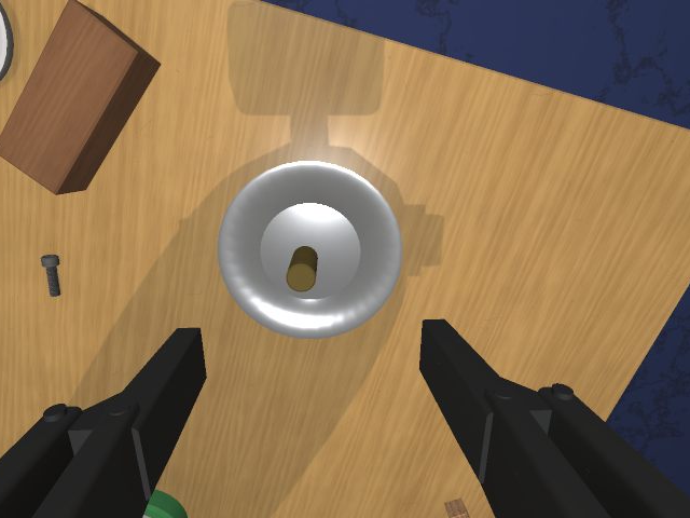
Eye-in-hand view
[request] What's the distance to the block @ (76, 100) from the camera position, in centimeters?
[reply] Estimated at 23 cm.
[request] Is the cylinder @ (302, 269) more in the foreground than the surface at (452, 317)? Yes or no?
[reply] Yes
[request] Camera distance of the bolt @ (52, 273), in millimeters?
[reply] It's 290 mm away.
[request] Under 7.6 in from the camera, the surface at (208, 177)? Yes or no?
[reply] No
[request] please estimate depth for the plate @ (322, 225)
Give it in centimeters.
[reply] Maybe 29 cm.
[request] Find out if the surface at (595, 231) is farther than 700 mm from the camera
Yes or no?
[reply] No
